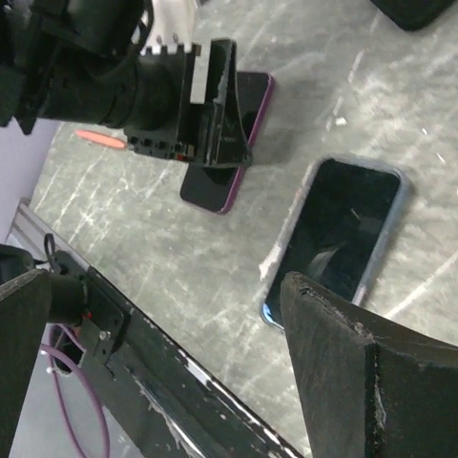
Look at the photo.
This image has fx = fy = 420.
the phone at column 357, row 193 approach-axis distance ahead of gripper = 142mm.
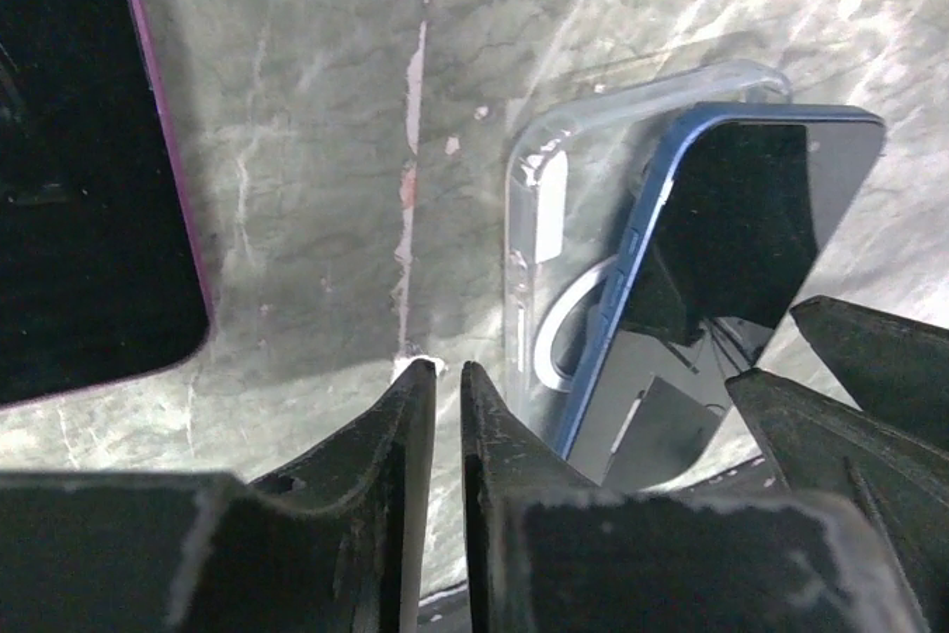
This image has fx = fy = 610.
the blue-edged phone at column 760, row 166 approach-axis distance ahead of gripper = 32mm.
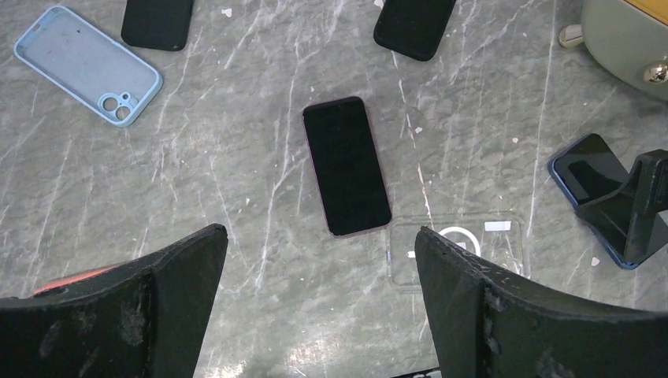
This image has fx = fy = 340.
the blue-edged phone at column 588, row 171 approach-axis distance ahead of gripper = 177mm.
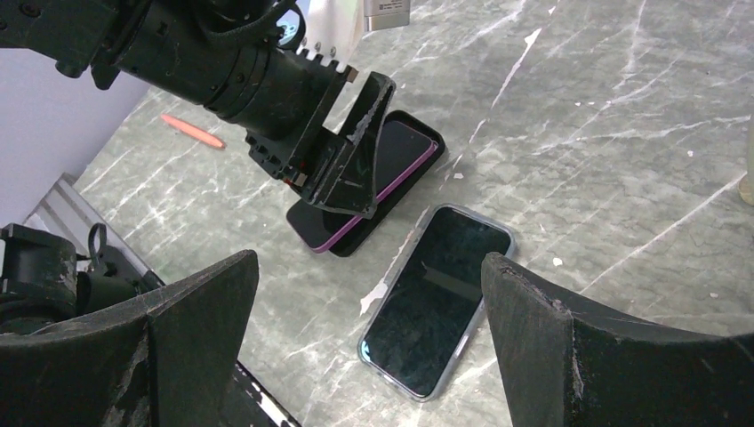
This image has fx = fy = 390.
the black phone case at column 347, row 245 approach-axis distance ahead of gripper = 125mm.
